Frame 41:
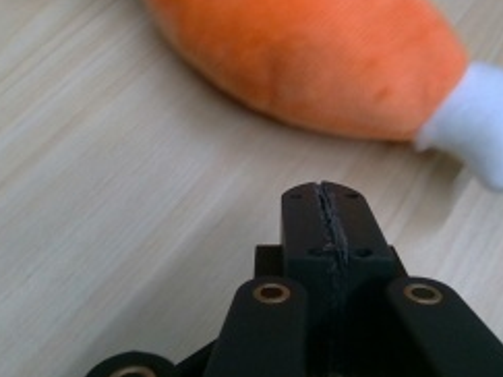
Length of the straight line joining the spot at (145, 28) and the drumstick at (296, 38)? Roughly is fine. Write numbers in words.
Seven centimetres.
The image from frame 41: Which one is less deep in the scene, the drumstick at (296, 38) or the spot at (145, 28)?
The drumstick at (296, 38).
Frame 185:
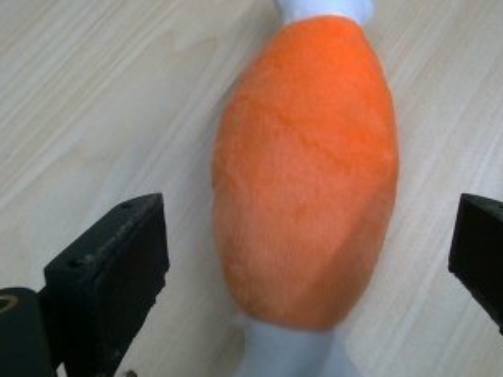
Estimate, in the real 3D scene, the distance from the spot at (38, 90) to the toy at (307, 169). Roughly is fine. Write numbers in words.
Fifteen centimetres.
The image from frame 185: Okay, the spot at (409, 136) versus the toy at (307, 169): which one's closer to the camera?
The toy at (307, 169).
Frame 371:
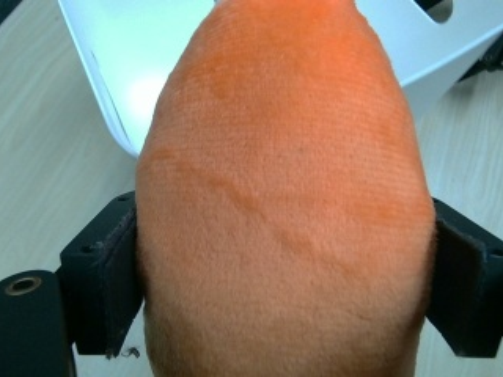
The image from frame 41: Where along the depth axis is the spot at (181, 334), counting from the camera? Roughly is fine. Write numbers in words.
Fourteen centimetres.
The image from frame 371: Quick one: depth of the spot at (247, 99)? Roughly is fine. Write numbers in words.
Seven centimetres.
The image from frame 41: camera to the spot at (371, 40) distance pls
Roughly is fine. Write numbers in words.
Fourteen centimetres.
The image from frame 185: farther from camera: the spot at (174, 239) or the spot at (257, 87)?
The spot at (174, 239).
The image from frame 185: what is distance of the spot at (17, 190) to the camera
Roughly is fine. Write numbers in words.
Eighteen centimetres.
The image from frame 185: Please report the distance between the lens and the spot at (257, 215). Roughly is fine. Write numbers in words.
Thirteen centimetres.
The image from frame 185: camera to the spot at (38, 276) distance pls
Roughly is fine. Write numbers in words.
Seventeen centimetres.
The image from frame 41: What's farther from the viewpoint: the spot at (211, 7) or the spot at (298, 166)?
The spot at (298, 166).
